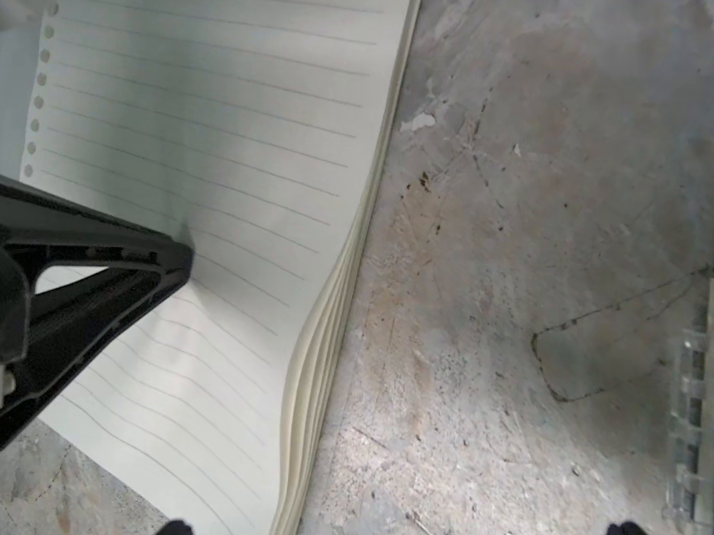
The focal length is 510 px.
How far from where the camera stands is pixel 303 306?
17.6 cm

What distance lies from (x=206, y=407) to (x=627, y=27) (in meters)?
0.178

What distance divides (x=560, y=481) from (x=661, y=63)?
0.338 feet

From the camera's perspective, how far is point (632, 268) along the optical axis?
4.96 inches

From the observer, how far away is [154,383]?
0.213 metres

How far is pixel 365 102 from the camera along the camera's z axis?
16.2 centimetres

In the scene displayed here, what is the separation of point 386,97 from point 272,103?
0.044 m

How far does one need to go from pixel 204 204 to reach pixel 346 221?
0.206 feet

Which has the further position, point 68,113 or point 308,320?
point 68,113

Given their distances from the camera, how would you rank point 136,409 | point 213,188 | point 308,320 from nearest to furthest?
point 308,320 → point 213,188 → point 136,409

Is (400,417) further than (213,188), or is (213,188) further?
(213,188)

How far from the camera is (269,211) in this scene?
0.182 m

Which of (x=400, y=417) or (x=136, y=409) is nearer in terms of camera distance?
(x=400, y=417)

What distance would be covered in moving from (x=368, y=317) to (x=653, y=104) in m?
0.097

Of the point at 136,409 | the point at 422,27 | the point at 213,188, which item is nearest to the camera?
the point at 422,27

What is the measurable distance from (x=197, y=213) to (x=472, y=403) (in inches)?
4.77

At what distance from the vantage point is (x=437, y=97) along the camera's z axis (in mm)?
151

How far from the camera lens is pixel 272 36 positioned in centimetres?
18.0

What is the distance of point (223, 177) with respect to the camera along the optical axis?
0.193m

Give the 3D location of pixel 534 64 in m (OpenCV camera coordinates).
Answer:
(0.049, -0.052, 0.137)

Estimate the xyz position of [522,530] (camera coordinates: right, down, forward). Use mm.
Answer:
(46, 68, 141)

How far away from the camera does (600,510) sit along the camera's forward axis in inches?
5.15

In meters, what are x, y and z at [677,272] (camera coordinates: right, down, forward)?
(0.078, 0.001, 0.121)
